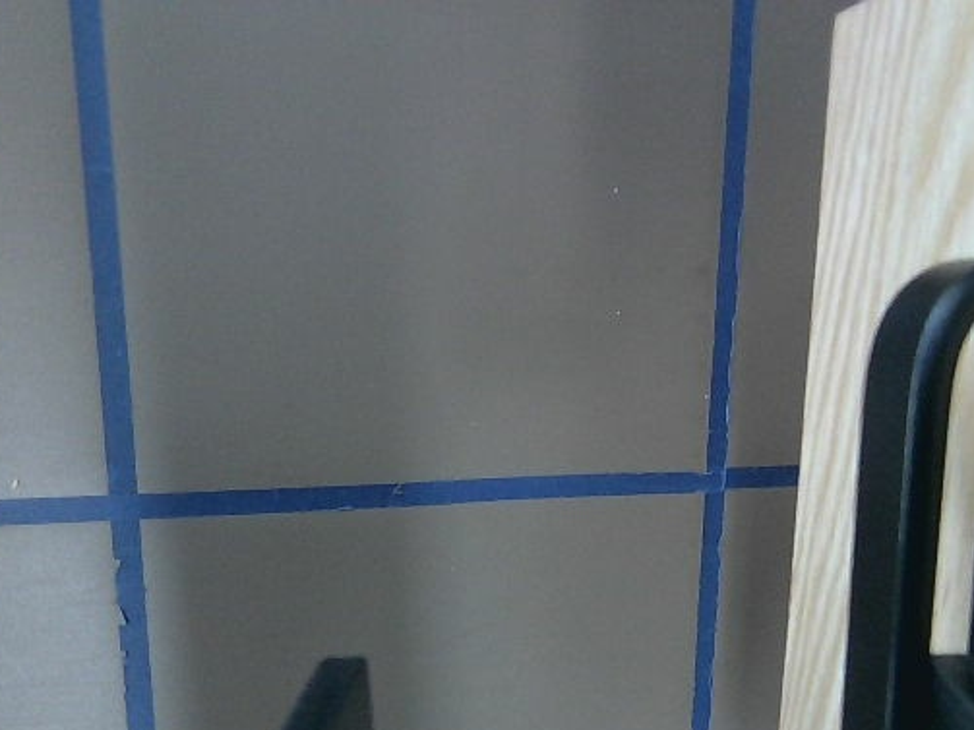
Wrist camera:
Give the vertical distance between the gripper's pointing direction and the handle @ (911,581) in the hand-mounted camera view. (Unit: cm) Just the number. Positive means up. +2.7
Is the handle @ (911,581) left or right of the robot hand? right
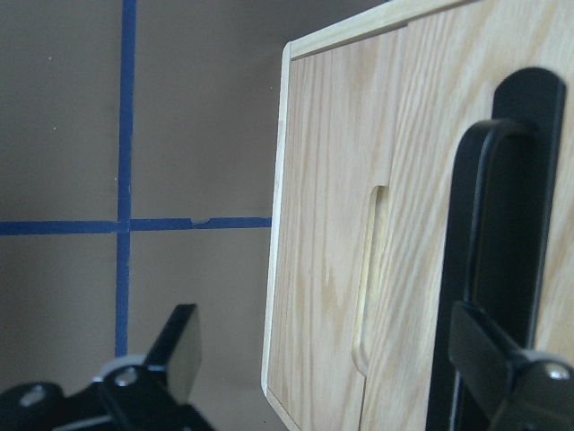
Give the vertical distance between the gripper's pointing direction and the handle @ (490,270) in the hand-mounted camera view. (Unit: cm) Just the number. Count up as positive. +1.6
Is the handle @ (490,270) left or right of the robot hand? right
